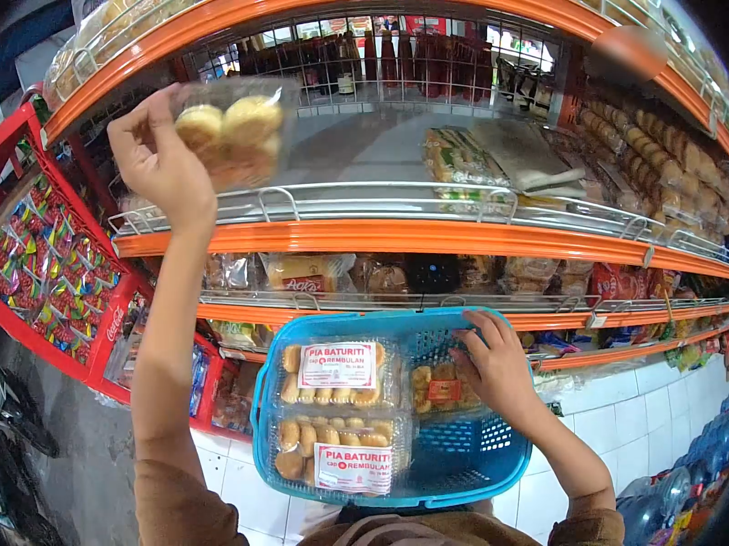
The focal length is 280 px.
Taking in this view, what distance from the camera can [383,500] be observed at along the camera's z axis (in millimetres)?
251

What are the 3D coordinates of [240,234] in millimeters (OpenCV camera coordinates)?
(-148, -47, 310)

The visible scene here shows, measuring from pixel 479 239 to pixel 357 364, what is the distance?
0.717 feet

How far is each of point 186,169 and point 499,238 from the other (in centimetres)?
32.3

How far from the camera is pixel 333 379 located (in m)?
0.340

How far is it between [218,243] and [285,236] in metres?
0.091

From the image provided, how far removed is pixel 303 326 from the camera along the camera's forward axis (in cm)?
43.2

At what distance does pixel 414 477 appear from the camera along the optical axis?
41.5cm

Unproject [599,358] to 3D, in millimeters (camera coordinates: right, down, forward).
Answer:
(752, 260, 620)

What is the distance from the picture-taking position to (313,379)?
344 mm

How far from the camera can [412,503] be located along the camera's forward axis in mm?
248

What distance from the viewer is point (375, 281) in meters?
0.438

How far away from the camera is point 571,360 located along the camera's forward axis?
61.4cm

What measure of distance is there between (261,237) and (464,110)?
0.523 meters

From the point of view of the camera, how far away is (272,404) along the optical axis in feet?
1.141

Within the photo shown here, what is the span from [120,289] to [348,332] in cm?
44.4

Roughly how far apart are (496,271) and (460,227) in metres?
0.202

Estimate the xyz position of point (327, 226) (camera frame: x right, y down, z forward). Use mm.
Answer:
(-41, -52, 311)
